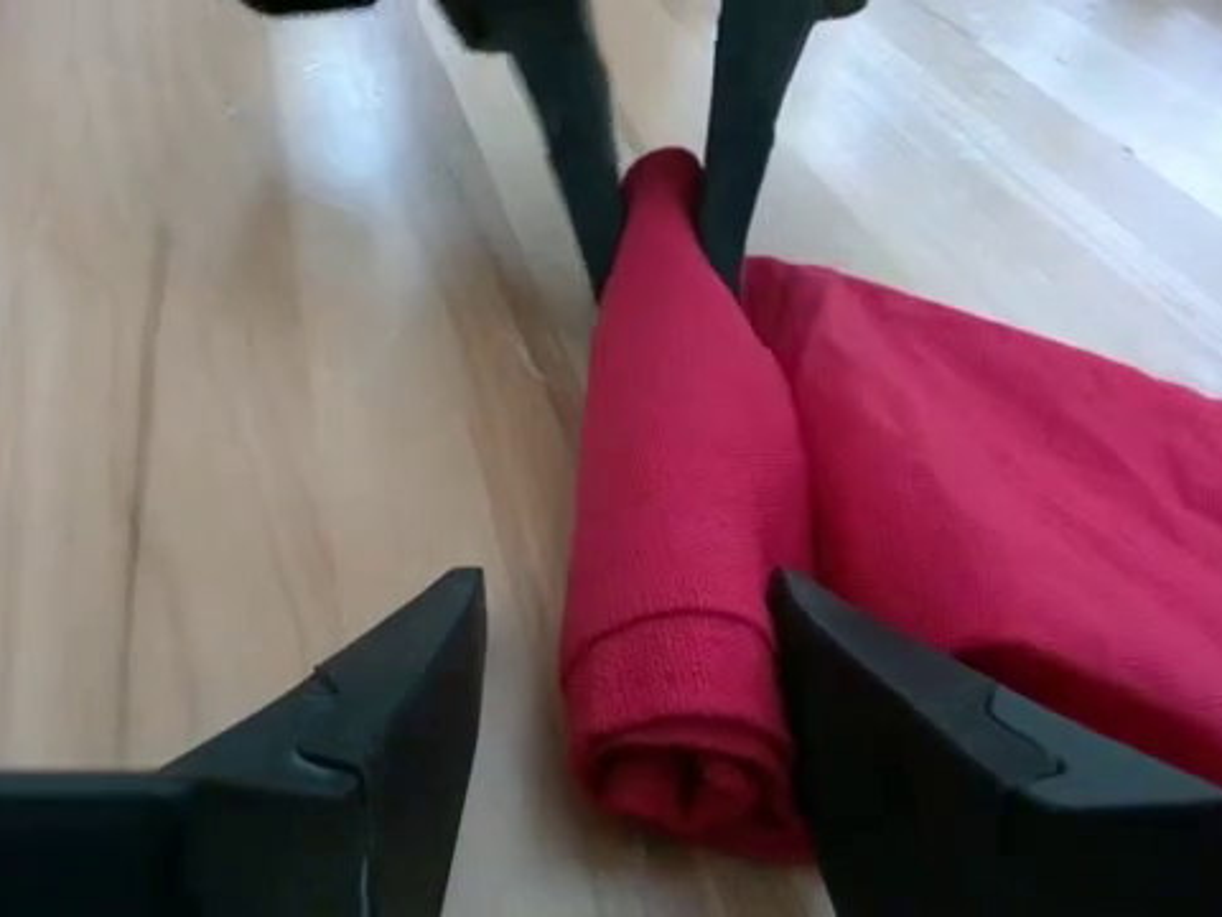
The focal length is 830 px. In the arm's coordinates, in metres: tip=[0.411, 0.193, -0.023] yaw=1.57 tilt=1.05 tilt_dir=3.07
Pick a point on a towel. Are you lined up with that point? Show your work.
Towel: at (1088, 520)
Spot straight below the gripper: (630, 600)
Error right in the image: about 0.081 m
Error up in the image: about 0.025 m
Image right, in the arm's axes = (cos(yaw), sin(yaw)) = (cos(1.57), sin(1.57)) = (0.001, 1.000)
Image up, in the arm's axes = (-sin(yaw), cos(yaw)) = (-1.000, 0.001)
Move = error right * image right + error up * image up = 0.081 * (0.001, 1.000) + 0.025 * (-1.000, 0.001) = (-0.025, 0.081) m
Target = tip + move = (0.411, 0.193) + (-0.025, 0.081) = (0.386, 0.274) m
Length of the move = sqrt((-0.025)^2 + 0.081^2) = 0.085 m
Lined up (within 0.02 m)? 0.085 >= 0.02, so no
